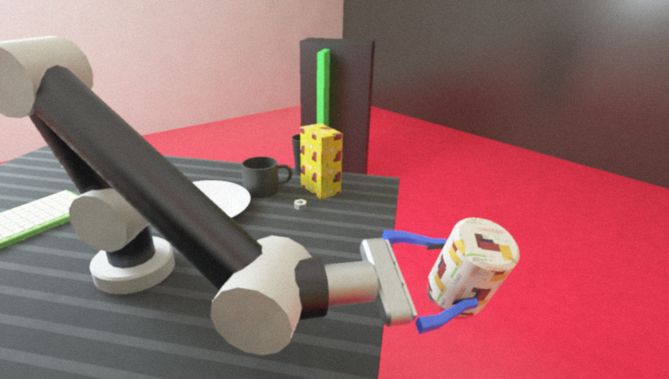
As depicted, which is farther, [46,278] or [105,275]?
[46,278]

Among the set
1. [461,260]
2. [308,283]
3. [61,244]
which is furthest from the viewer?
[61,244]

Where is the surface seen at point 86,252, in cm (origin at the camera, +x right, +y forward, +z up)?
(-47.2, 77.3, -11.9)

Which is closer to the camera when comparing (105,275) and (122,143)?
(122,143)

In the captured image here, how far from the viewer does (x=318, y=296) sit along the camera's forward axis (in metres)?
0.490

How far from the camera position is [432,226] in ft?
8.348

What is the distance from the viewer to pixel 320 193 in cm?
98.5

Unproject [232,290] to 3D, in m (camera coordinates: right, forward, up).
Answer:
(-0.113, 0.449, -0.111)

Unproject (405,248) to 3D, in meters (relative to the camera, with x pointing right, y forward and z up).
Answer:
(0.402, 2.317, -0.335)

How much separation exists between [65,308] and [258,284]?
0.395 m

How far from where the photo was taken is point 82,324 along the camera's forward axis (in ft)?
1.998

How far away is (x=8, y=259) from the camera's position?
2.453 ft

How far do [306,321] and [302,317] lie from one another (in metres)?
0.134

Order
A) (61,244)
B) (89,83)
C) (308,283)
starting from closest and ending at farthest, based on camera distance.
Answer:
1. (308,283)
2. (89,83)
3. (61,244)

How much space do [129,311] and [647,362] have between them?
1.925 m

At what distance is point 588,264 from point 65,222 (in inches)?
94.29

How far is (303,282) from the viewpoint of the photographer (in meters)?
0.489

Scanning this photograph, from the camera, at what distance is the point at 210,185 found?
3.319 ft

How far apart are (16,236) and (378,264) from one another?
2.365ft

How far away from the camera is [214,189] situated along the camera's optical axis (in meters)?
1.004

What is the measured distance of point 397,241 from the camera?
605 mm

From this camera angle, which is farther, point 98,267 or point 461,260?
point 98,267

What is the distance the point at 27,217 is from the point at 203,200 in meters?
0.580
